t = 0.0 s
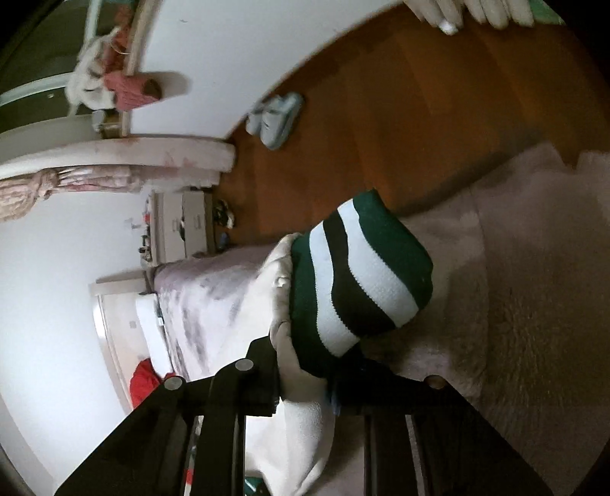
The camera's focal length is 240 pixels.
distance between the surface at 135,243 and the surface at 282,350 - 87.0 in
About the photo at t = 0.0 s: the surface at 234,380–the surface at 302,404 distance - 1.1 in
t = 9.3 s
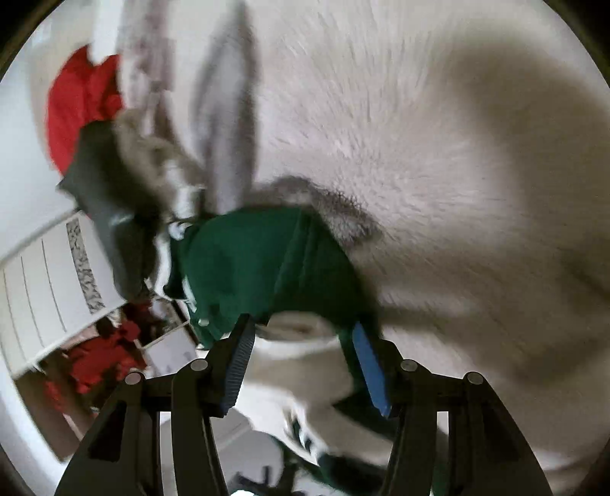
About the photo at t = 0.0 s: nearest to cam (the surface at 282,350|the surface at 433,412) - the surface at 433,412
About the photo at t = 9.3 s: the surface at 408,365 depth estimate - 2.8 in
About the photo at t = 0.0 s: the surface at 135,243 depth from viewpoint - 67.0 in
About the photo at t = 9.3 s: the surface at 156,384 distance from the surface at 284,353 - 2.6 in
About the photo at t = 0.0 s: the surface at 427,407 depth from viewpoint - 2.0 in
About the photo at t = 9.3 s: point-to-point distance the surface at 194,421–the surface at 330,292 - 3.4 in
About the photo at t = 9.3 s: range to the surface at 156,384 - 2.5 in
